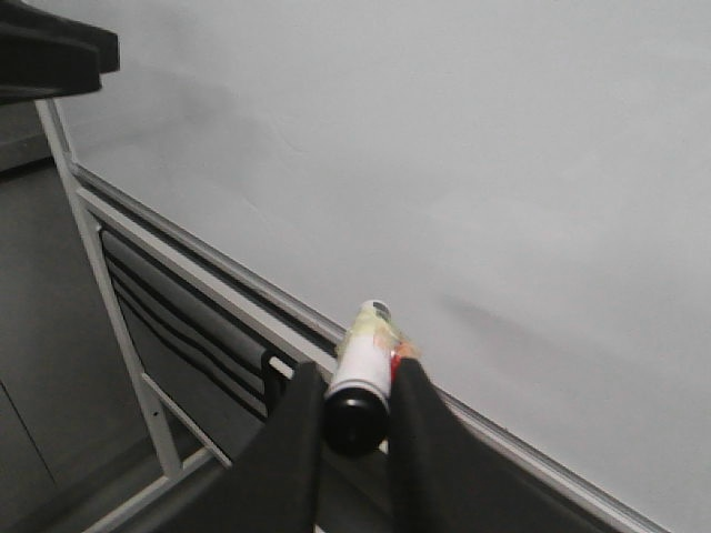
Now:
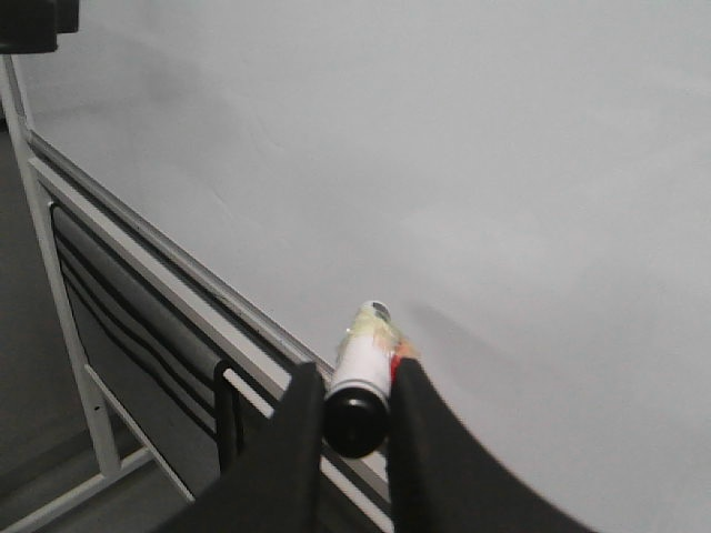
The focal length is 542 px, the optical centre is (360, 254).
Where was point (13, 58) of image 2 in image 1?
[56, 101]
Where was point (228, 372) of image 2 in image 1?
[273, 360]
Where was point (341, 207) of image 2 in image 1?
[356, 198]
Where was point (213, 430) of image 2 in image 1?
[265, 415]
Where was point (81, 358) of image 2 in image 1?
[138, 367]
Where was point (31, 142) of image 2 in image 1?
[77, 174]
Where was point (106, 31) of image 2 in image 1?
[138, 68]
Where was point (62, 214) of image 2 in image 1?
[110, 237]
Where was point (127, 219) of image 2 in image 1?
[171, 232]
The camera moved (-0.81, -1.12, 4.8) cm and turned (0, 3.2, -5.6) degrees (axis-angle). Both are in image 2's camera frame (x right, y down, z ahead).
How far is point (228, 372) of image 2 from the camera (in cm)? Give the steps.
Same point in image 1: (273, 360)
Lens distortion: small
Corrected for the turn = (273, 360) rotated by (0, -3.2, 5.6) degrees = (232, 351)
Parallax in y = 351 − 372 = -21 px
Pixels from centre = 351 − 254 = 97 px
Depth = (focal length × move down − pixels from centre × move ahead) / parallax = (542 × (-1.12) − 97 × 4.8) / (-21) = (-607.04 − 465.6) / (-21) = -1072.64 / (-21) = 51.1 cm
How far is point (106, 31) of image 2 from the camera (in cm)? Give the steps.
Same point in image 1: (138, 68)
Lens distortion: small
Corrected for the turn = (138, 68) rotated by (0, -3.2, 5.6) degrees = (122, 41)
Parallax in x = 122 − 106 = 16 px
Pixels from centre = 122 − 360 = -238 px
Depth = (focal length × move right − pixels from centre × move ahead) / parallax = (542 × (-0.81) − (-238) × 4.8) / 16 = (-439.02 − (-1142.4)) / 16 = 703.38 / 16 = 44.0 cm
